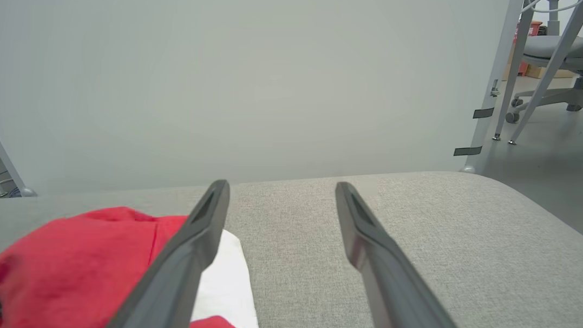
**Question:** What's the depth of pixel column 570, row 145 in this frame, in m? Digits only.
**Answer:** 1.353

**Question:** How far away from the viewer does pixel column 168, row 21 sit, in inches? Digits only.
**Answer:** 19.8

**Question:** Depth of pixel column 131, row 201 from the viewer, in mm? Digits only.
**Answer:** 379

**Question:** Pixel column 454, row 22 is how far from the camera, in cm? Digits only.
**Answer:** 52.7

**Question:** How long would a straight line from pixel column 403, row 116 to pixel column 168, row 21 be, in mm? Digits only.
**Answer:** 536

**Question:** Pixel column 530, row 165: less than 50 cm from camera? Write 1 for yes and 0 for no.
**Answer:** 0

